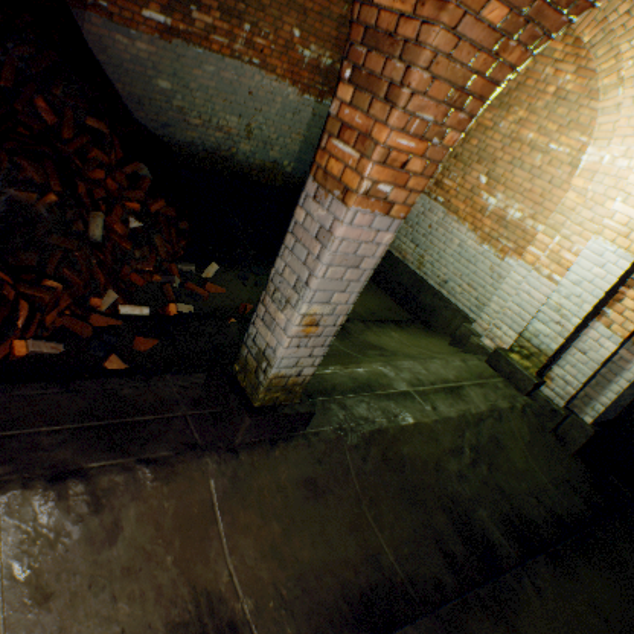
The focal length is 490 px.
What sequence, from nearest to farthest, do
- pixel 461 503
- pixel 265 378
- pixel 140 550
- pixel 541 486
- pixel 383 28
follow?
pixel 383 28 < pixel 140 550 < pixel 265 378 < pixel 461 503 < pixel 541 486

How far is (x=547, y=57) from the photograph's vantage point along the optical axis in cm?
664

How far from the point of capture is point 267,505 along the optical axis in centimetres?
333

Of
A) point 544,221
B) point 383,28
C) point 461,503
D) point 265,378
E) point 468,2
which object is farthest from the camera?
point 544,221

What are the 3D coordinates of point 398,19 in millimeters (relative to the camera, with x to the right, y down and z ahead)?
(371, -1419, 2395)

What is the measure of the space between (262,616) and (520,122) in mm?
6642

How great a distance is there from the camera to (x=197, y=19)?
245 inches

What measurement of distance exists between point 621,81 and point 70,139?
234 inches

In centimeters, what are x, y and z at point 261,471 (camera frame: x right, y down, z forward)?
(-41, 109, 341)

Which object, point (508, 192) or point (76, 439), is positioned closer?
point (76, 439)

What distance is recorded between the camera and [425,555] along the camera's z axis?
382 centimetres

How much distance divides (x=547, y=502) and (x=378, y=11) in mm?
4679

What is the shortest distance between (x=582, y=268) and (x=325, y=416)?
11.6 ft

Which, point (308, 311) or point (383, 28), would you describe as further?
point (308, 311)

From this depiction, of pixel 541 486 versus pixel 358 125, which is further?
pixel 541 486

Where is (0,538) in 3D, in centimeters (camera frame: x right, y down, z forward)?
(-161, 113, 230)

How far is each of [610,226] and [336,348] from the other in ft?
10.3

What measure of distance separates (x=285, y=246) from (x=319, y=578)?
219 cm

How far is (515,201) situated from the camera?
691 cm

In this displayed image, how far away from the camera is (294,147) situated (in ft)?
27.2

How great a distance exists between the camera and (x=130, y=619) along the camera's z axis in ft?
8.07

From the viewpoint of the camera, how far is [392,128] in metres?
2.52

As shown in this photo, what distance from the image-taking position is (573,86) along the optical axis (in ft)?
21.0
